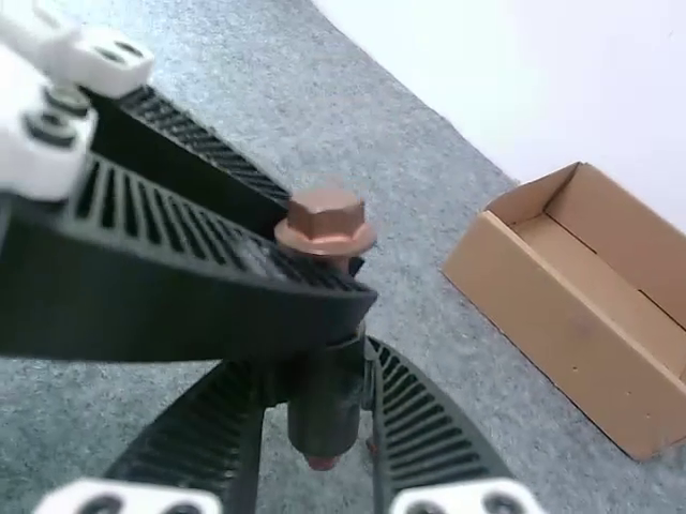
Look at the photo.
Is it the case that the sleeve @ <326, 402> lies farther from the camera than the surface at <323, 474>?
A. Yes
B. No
B

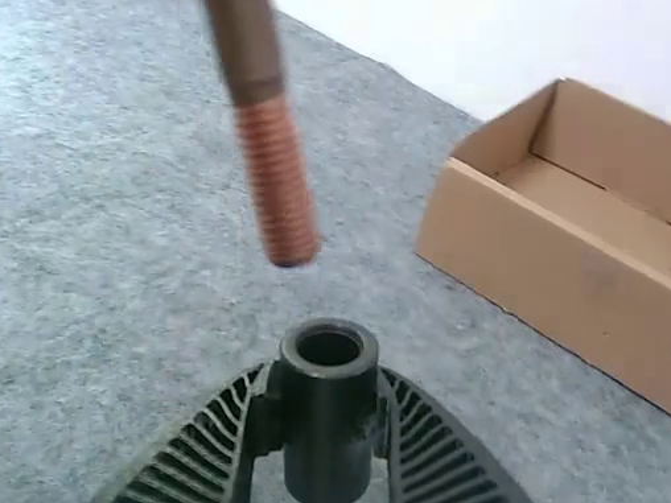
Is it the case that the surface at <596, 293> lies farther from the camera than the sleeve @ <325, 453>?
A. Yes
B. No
A

